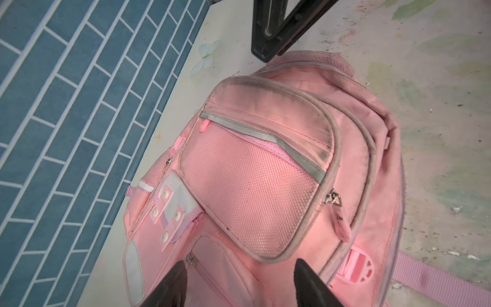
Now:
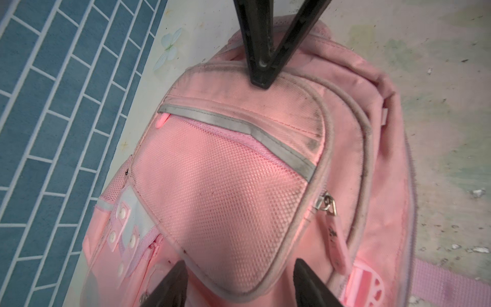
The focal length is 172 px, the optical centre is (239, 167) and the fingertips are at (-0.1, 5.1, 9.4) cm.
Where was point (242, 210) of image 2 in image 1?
[271, 201]
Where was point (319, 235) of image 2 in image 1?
[327, 220]
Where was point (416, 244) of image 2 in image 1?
[401, 239]
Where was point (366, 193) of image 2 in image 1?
[366, 195]
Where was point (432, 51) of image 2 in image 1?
[435, 93]
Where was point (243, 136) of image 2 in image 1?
[271, 145]
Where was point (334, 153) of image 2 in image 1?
[344, 164]
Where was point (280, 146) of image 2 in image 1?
[298, 156]
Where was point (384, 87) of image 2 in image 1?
[389, 121]
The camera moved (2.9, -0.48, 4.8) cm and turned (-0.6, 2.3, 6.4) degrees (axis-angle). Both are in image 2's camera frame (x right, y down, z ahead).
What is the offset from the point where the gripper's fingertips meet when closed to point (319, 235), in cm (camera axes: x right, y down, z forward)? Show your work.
Match in image 1: (327, 220)
Lens distortion: small
With the camera's turn undone = (327, 220) rotated by (0.6, -2.3, -6.4) degrees = (323, 207)
Shift in y = 207 - 235 = -28 px
Pixels from centre = 207 - 167 = 40 px
Depth = (focal length * move down - pixels from centre * move ahead) / shift = (172 * (-0.48) - 40 * 4.8) / (-28) = (-82.56 - 192) / (-28) = -274.56 / (-28) = 9.8 cm
Right of the camera ~ 4.6 cm
Down from the camera ~ 3.6 cm
Offset = (right, down, depth) - fingertips = (4.6, 3.6, 9.8) - (-0.1, 5.1, 9.4) = (4.7, -1.5, 0.4) cm
Is that point where the fingertips would close? maybe
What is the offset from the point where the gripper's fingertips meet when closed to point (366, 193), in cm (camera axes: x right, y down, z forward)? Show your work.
Match in image 1: (366, 195)
Lens distortion: small, but non-square pixels can throw off triangulation
Depth ~ 11.0 cm
Right of the camera = (x - centre x) * depth / focal length = (366 - 239) * 11.0 / 172 = 8.1 cm
Down from the camera = (y - centre y) * depth / focal length = (193 - 167) * 11.0 / 172 = 1.7 cm
Offset = (right, down, depth) - fingertips = (8.1, 1.7, 11.0) - (-0.1, 5.1, 9.4) = (8.2, -3.4, 1.6) cm
Is that point where the fingertips would close? no
